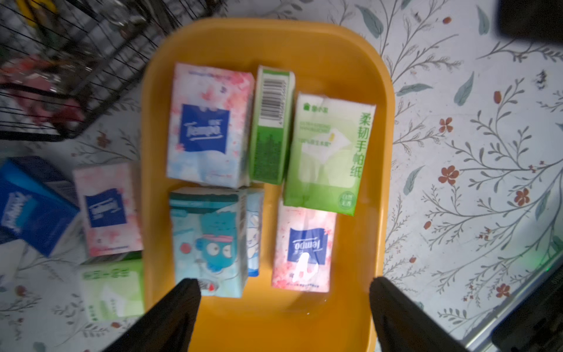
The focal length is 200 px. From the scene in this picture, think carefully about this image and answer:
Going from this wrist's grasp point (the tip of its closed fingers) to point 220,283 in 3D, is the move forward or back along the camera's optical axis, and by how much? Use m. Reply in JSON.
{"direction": "forward", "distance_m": 0.048}

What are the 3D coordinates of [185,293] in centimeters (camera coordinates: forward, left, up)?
(8.7, 4.2, -4.8)

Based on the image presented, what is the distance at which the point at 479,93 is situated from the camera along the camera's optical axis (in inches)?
7.45

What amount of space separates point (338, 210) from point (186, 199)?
0.345ft

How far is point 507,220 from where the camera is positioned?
0.650 ft

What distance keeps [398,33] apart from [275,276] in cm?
23.8

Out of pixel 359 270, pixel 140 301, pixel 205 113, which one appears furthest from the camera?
pixel 140 301

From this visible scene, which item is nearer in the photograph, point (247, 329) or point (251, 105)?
point (251, 105)

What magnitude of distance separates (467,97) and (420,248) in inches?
5.69

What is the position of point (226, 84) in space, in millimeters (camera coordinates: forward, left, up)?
(128, 35, 56)

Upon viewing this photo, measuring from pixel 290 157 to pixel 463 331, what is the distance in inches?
10.27

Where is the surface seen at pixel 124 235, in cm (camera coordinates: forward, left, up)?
(17.1, 13.6, -4.8)

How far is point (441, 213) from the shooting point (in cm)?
19.8

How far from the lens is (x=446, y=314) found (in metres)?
0.206

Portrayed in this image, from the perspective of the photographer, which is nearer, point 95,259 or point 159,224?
point 159,224

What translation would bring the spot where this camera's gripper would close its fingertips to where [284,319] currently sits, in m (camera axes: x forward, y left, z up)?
(0.096, -0.004, -0.080)

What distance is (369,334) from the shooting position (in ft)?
0.455

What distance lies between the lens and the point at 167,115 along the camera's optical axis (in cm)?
13.6

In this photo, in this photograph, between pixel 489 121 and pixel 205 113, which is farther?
pixel 489 121

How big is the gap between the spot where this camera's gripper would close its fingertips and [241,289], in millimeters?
65

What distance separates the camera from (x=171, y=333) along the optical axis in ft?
0.251

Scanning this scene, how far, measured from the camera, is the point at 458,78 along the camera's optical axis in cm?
18.8

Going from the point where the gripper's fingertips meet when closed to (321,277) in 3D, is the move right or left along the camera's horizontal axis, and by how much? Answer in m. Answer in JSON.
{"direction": "right", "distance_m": 0.035}

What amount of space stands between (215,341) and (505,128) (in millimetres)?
329

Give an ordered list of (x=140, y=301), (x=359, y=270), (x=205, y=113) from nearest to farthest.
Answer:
1. (x=205, y=113)
2. (x=359, y=270)
3. (x=140, y=301)

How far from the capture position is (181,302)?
0.273 ft

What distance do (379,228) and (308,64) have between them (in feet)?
0.414
